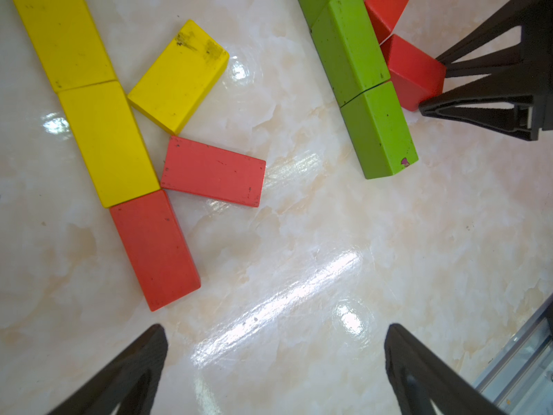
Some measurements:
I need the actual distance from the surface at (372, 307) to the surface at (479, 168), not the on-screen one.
7 inches
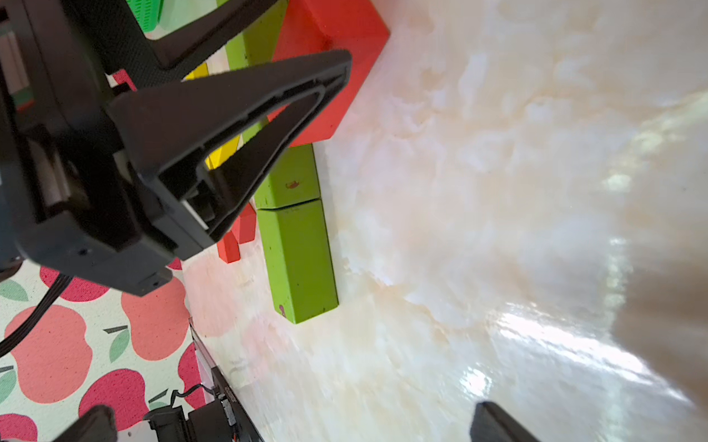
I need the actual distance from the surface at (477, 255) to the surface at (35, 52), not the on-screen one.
6 inches
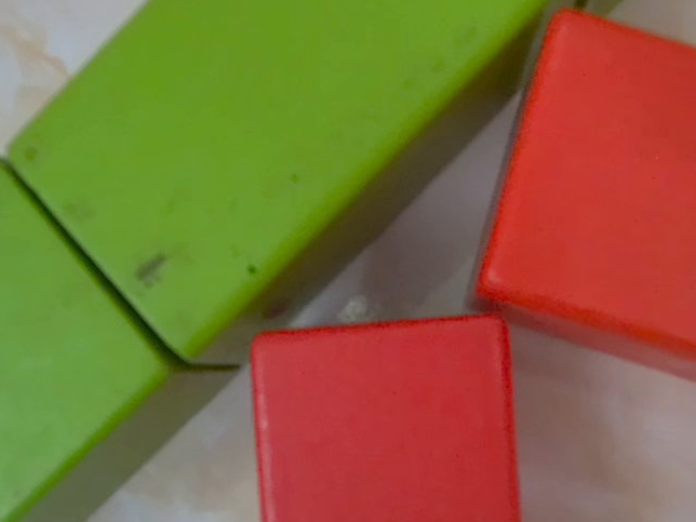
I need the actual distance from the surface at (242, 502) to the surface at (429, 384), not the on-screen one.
2 inches
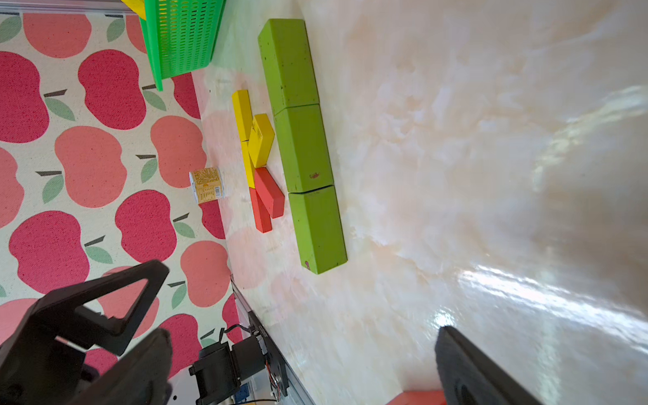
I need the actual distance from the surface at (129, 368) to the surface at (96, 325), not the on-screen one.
6 inches
